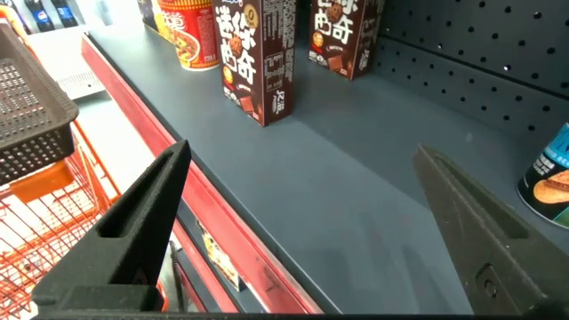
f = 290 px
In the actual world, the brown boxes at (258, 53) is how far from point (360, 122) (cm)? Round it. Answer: 14
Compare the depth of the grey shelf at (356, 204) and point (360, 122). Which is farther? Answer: point (360, 122)
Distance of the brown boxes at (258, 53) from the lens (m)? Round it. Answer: 0.29
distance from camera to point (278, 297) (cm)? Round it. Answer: 23
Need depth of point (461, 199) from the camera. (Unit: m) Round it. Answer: 0.09
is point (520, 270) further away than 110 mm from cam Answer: No.
